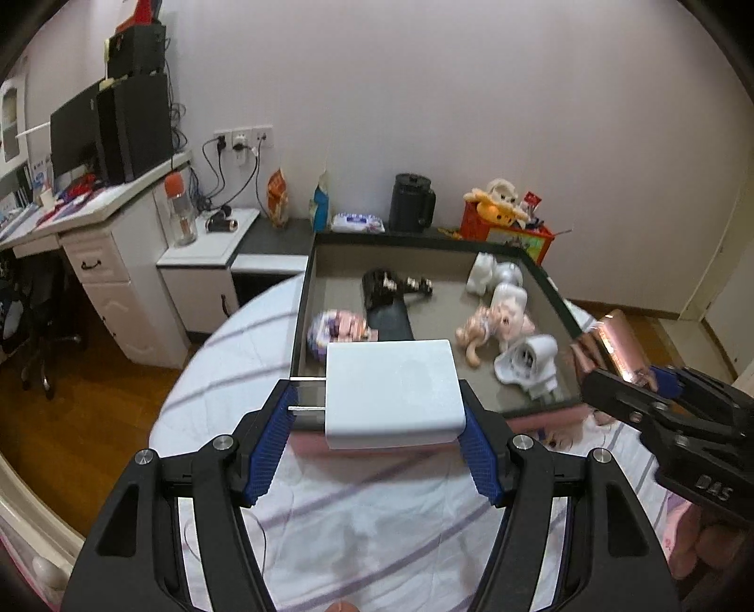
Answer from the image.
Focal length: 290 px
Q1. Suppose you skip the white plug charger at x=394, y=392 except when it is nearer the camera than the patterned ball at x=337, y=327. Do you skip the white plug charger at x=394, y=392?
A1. no

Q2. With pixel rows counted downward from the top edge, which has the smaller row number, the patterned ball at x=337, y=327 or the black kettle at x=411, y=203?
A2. the black kettle

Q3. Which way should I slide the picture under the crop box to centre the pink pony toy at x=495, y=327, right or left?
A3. left

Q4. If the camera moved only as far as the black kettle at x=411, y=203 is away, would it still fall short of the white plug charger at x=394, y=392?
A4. no

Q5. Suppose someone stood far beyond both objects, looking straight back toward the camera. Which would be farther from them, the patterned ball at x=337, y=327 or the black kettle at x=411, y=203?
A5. the patterned ball

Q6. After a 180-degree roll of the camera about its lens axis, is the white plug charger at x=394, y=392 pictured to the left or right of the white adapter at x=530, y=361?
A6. right

